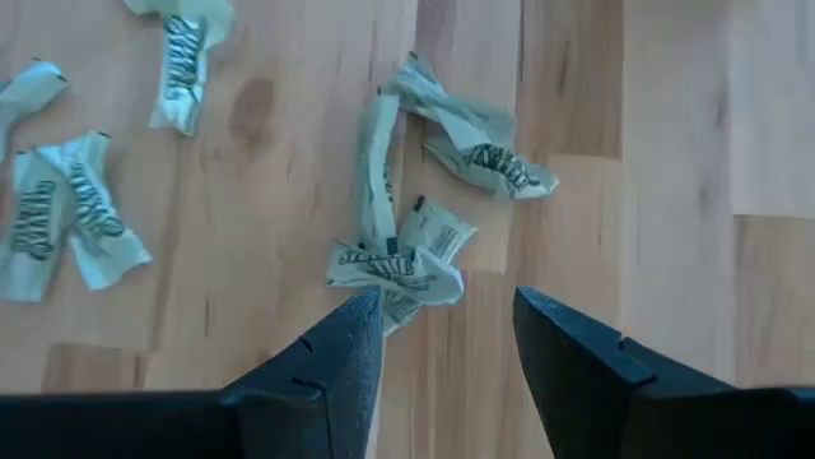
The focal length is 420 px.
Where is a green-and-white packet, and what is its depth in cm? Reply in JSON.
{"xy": [108, 249], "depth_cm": 16.1}
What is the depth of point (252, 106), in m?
0.174
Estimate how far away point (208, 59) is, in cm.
17.7
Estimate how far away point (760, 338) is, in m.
0.155
